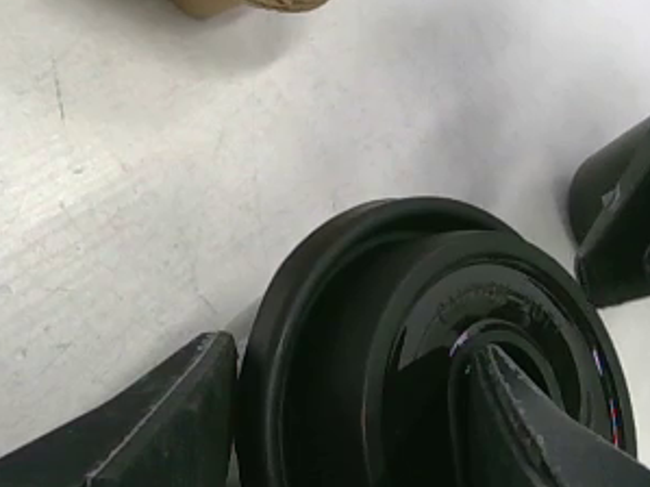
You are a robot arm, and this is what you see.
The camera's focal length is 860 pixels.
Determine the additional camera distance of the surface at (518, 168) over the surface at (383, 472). About 0.240 meters
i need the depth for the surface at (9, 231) About 0.216 meters
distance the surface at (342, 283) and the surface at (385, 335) About 0.016 meters
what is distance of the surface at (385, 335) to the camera About 0.131 meters
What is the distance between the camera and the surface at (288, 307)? About 0.138 meters
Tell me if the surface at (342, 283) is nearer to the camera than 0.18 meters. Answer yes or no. Yes
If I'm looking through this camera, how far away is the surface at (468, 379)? About 0.135 meters
